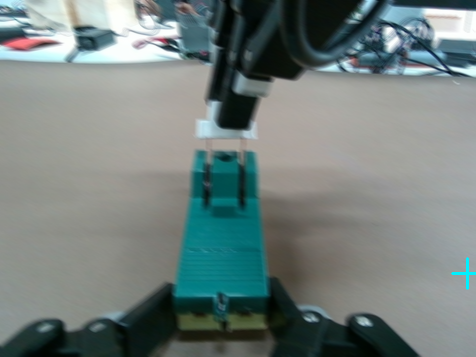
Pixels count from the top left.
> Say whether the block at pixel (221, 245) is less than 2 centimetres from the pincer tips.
No.
